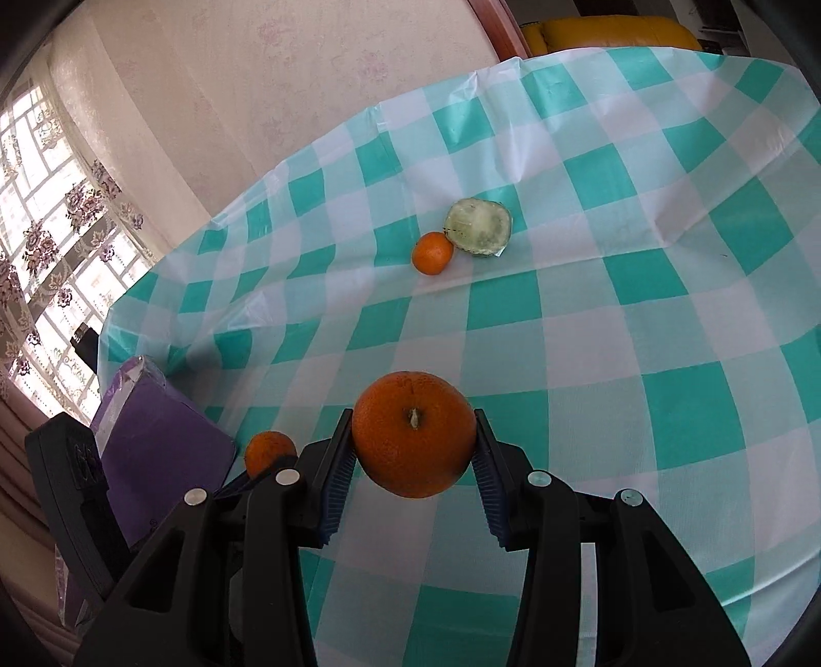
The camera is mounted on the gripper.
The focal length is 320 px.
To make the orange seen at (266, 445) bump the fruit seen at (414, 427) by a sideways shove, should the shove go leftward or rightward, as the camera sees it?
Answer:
rightward
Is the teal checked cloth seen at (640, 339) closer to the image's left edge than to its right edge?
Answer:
no
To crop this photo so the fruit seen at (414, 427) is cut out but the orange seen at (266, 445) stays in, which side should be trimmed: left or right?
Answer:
right
